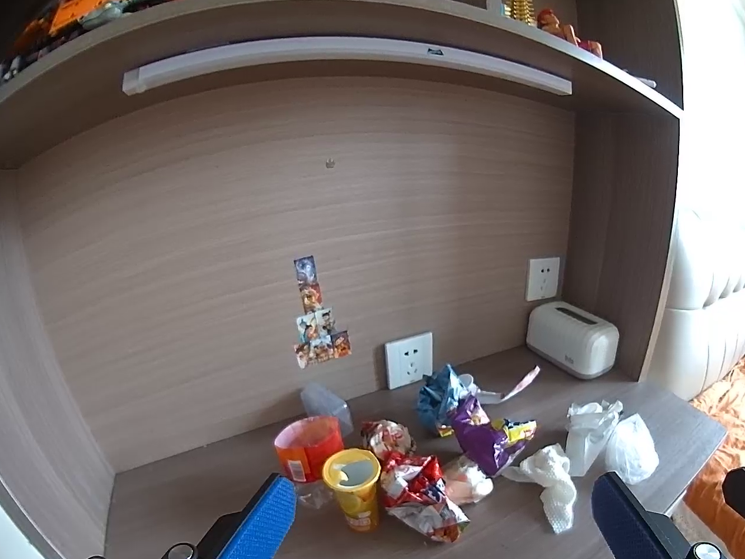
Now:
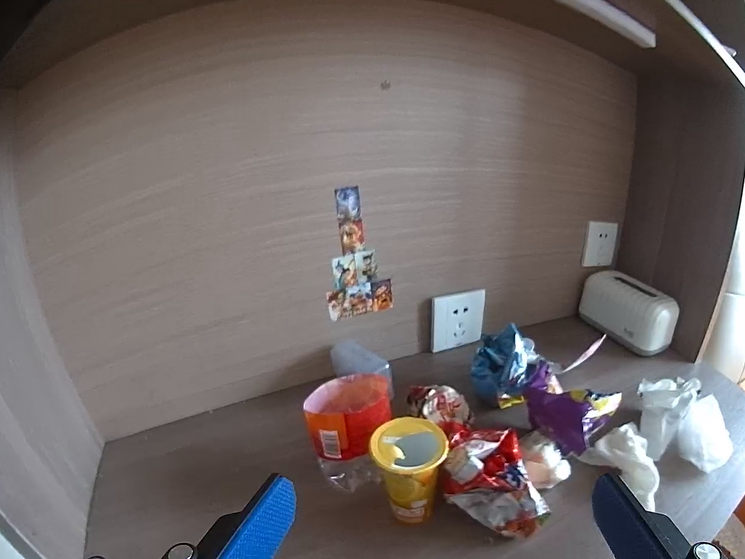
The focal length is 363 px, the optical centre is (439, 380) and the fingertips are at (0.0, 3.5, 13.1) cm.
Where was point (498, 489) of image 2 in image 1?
[423, 502]
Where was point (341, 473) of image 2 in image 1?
[308, 493]
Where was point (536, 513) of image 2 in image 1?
[455, 521]
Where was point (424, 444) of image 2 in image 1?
[363, 469]
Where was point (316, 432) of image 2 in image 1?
[286, 462]
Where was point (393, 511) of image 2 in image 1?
[347, 521]
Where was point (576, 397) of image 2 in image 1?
[496, 427]
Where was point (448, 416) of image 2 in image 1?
[391, 446]
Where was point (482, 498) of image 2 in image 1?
[413, 510]
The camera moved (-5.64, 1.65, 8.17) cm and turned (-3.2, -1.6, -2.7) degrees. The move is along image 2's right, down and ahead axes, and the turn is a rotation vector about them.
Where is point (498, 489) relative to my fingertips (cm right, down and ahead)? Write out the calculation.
Match in image 1: (423, 502)
Lens distortion: small
With the camera's turn undone = (423, 502) rotated by (3.2, 1.6, 2.7) degrees = (428, 479)
Shift in x = 428 - 498 = -70 px
Pixels from centre = 428 - 439 = -11 px
Depth = (focal length × move right - pixels from centre × move ahead) / shift = (363 × (-5.64) - (-11) × 8.17) / (-70) = (-2047.32 - (-89.87)) / (-70) = -1957.45 / (-70) = 28.0 cm
Right of the camera ≈ 4.8 cm
Down from the camera ≈ 8.8 cm
From the fingertips = (right, down, depth) - fingertips = (4.8, 8.8, 28.0) - (0.0, 3.5, 13.1) = (4.8, 5.3, 14.9) cm
Is that point where the fingertips would close? no
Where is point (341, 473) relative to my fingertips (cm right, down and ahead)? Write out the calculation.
Match in image 1: (308, 493)
Lens distortion: too large to triangulate
Estimated depth ≈ 31.4 cm
Right of the camera ≈ -8.9 cm
Down from the camera ≈ 8.5 cm
From the fingertips = (right, down, depth) - fingertips = (-8.9, 8.5, 31.4) - (0.0, 3.5, 13.1) = (-8.9, 5.0, 18.3) cm
Is that point where the fingertips would close? no
